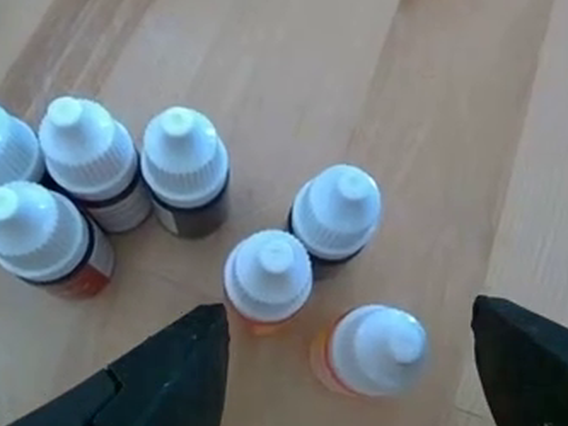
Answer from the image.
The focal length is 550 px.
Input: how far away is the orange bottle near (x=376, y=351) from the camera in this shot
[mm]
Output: Approximately 97 mm.
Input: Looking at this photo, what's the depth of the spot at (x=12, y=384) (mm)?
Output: Roughly 128 mm.
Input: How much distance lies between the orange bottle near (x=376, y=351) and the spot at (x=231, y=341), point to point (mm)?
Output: Around 49 mm, point to point.
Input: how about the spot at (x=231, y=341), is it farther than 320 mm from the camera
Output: Nope
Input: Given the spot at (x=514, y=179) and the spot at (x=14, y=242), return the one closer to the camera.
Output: The spot at (x=14, y=242) is nearer.
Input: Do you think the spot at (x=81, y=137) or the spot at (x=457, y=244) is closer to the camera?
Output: The spot at (x=81, y=137) is nearer the lens.
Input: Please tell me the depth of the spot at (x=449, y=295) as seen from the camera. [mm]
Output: Close to 145 mm.
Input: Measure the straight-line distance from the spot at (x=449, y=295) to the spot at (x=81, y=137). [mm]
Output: roughly 98 mm
